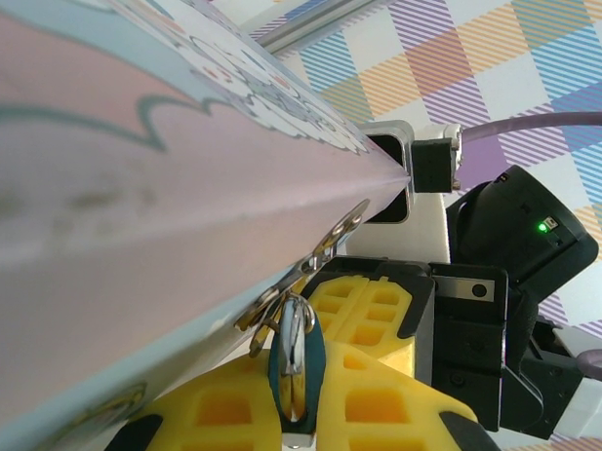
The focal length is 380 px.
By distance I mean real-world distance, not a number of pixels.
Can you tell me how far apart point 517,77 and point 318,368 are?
0.704 metres

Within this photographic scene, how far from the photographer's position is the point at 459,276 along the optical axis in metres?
0.177

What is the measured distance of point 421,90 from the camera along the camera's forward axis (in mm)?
671

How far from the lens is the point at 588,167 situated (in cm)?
59.9

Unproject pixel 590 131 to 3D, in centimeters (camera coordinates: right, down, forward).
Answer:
(45.1, -14.7, 59.7)

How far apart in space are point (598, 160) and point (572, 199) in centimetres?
6.9

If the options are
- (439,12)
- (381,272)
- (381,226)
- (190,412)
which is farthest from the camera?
(439,12)

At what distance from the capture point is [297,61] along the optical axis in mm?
732

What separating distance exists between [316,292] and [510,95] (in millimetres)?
631

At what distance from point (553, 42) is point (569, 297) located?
0.407 metres

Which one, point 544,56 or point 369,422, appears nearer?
point 369,422

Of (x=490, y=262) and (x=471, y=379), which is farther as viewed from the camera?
(x=490, y=262)

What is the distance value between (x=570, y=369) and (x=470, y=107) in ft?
1.697

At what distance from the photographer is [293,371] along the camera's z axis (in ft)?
0.237

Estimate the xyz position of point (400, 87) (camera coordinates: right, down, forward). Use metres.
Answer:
(0.177, -0.246, 0.681)

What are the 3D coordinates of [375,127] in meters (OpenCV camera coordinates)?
(0.032, -0.042, 0.165)

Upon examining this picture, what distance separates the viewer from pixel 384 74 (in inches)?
27.08

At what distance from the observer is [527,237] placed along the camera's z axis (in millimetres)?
219

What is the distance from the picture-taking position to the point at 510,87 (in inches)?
24.73

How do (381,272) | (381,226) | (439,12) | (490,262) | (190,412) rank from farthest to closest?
(439,12)
(490,262)
(381,226)
(381,272)
(190,412)

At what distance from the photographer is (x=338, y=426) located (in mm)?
59

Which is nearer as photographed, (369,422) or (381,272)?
(369,422)

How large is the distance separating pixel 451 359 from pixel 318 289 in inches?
2.73
